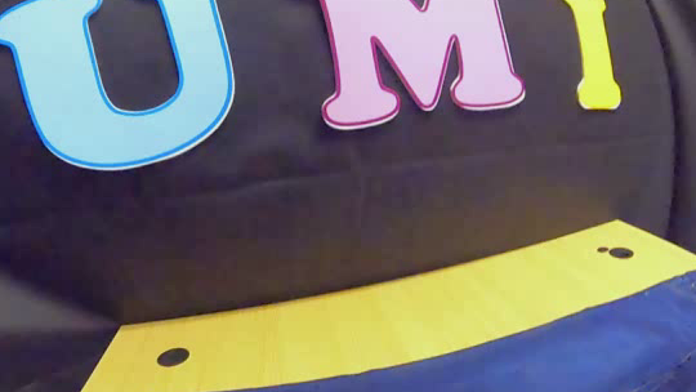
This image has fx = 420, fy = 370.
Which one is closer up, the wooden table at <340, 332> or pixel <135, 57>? pixel <135, 57>
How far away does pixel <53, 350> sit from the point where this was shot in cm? 51.9 cm
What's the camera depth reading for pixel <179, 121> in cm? 45.8 cm
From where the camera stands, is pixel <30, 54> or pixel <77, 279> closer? pixel <30, 54>
